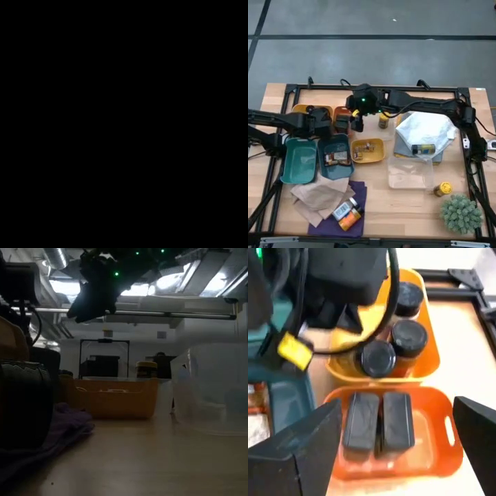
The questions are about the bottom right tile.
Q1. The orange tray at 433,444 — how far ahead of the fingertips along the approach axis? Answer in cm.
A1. That'd be 15.1cm.

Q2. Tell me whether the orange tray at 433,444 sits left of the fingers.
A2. No

